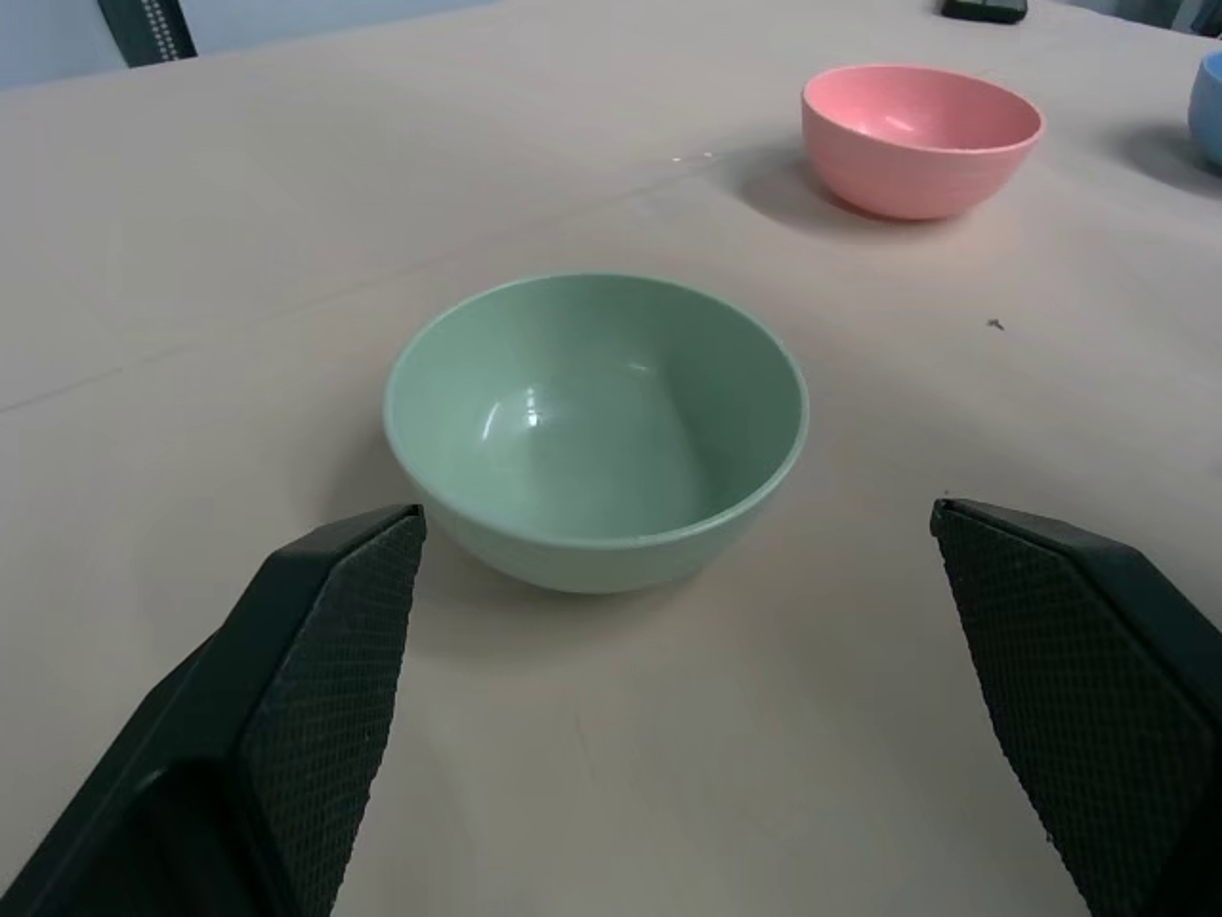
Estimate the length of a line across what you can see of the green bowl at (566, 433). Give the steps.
Real size ≈ 11.8 cm
Opposite edges: (386, 433), (806, 433)
Size in pixels = 806 - 386 = 420 px
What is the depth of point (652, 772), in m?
0.199
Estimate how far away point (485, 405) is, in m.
0.277
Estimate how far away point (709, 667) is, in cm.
22.1
